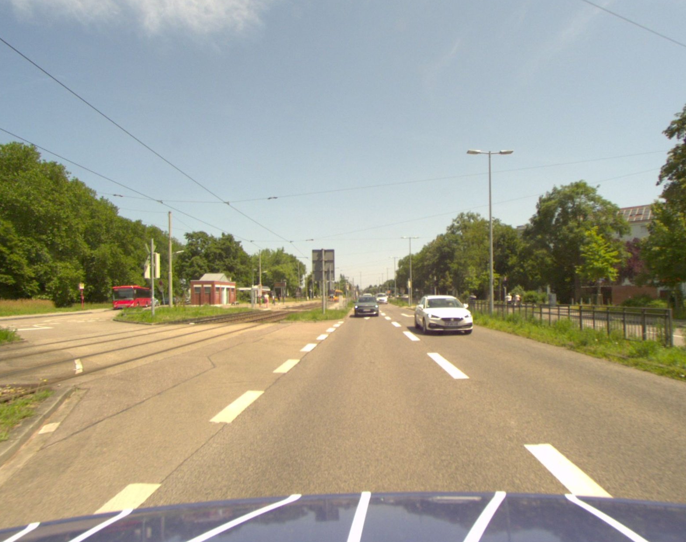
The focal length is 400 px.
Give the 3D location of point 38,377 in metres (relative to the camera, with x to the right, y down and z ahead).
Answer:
(-5.83, 2.08, 7.97)

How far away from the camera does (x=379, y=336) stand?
14.8 metres

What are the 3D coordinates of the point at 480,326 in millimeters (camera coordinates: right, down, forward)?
(6408, 2561, 17751)

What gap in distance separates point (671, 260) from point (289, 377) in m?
23.1

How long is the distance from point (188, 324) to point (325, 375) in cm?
1652

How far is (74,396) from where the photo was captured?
6.19 metres

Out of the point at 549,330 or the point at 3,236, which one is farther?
the point at 3,236

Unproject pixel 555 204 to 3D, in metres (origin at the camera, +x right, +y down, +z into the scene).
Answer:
(22.49, -6.93, 40.76)

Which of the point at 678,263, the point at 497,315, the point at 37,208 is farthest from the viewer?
the point at 37,208

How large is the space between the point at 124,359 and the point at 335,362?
521cm

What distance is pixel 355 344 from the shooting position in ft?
42.2

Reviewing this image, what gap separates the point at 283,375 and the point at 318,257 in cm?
1923

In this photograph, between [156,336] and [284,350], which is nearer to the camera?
[284,350]

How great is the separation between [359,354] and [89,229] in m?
78.6

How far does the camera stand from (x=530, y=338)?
40.9 feet

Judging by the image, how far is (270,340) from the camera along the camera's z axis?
45.8 ft

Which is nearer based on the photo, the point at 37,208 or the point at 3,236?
the point at 3,236

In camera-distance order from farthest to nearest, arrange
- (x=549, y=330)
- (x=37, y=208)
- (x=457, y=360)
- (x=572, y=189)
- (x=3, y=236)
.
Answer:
(x=37, y=208) > (x=3, y=236) > (x=572, y=189) > (x=549, y=330) > (x=457, y=360)

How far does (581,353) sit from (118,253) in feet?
271

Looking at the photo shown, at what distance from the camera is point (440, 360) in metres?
9.37

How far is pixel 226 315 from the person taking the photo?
3051 cm

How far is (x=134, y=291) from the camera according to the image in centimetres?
5360

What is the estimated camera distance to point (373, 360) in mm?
9431
